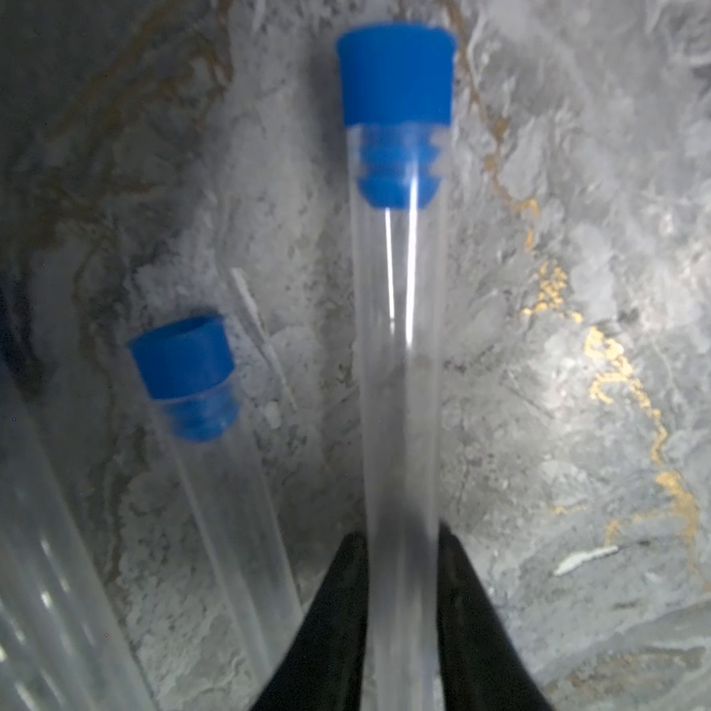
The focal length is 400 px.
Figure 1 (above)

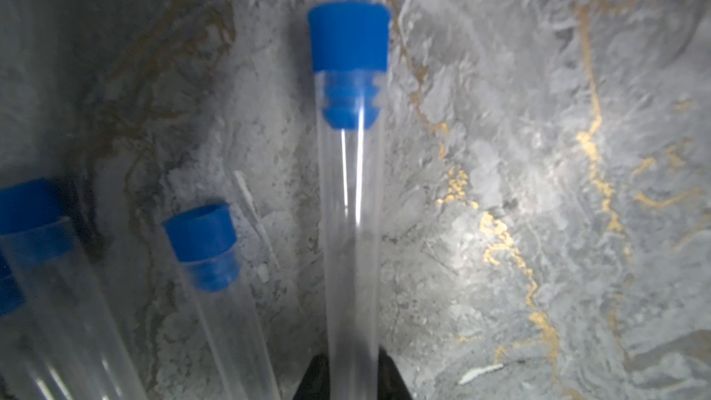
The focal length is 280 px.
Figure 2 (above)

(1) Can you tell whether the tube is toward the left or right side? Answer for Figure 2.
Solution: Left
